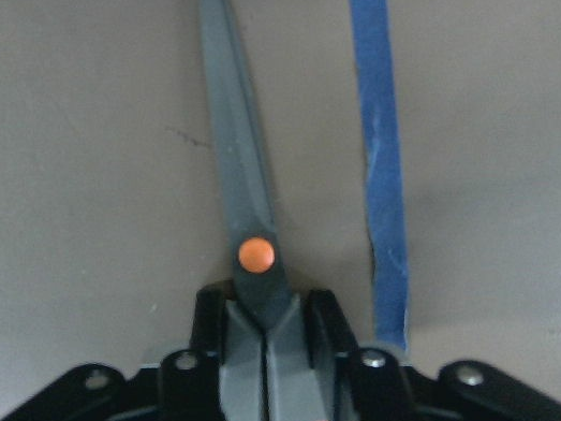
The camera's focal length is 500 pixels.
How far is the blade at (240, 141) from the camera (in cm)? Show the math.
Actual size ≈ 1.3 cm
Endpoints: (215, 147), (260, 138)
Size in pixels = √((260 − 215)² + (147 − 138)²) = 46 px
Depth = focal length × actual size ÷ size in pixels = 500 × 1.3 ÷ 46 = 14.1 cm
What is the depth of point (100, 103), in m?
0.14
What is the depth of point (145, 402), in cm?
10.8
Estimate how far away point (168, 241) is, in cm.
14.7
